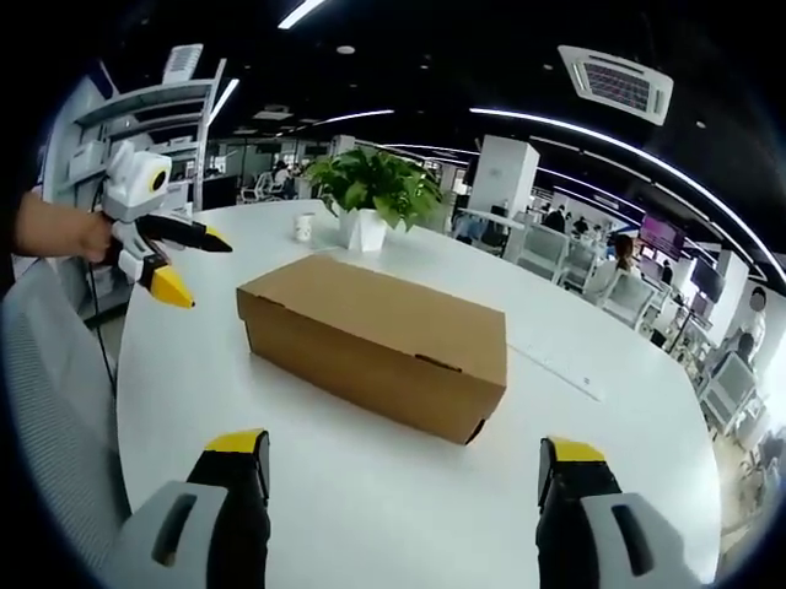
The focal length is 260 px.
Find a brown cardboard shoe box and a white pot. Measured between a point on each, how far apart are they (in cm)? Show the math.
Brown cardboard shoe box: at (415, 355), depth ≈ 20.9 cm
White pot: at (361, 226), depth ≈ 67.6 cm
Gap in the image plane ≈ 30.9 cm
Depth gap = 67.6 - 20.9 = 46.7 cm
Distance = sqrt(gap in the image plane^2 + depth gap^2) = sqrt(30.9^2 + 46.7^2) = 56.0 cm
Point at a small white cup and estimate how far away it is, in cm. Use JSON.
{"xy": [303, 220], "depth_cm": 70.6}
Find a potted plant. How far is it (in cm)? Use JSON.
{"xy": [377, 189], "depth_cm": 61.4}
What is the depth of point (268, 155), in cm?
499.7
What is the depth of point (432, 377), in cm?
21.1
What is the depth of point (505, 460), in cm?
22.8
